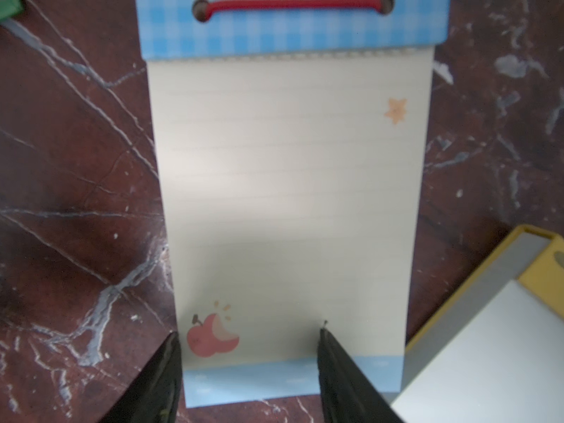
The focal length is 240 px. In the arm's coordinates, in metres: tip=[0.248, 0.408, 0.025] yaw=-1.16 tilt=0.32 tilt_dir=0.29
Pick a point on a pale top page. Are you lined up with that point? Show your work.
Pale top page: at (290, 148)
Spot straight below the gripper: (249, 342)
Offset right in the image ≈ 0.013 m
Offset up in the image ≈ 0.071 m
Image right, in the arm's axes = (cos(yaw), sin(yaw)) = (cos(-1.16), sin(-1.16)) = (0.399, -0.917)
Image up, in the arm's axes = (-sin(yaw), cos(yaw)) = (0.917, 0.399)
Move = offset right × image right + offset up × image up = 0.013 × (0.399, -0.917) + 0.071 × (0.917, 0.399) = (0.070, 0.016) m
Target = tip + move = (0.248, 0.408) + (0.070, 0.016) = (0.318, 0.424) m
Distance to move = √(0.070² + 0.016²) = 0.072 m
Lined up (within 0.02 m)? 0.072 ≥ 0.02, so no
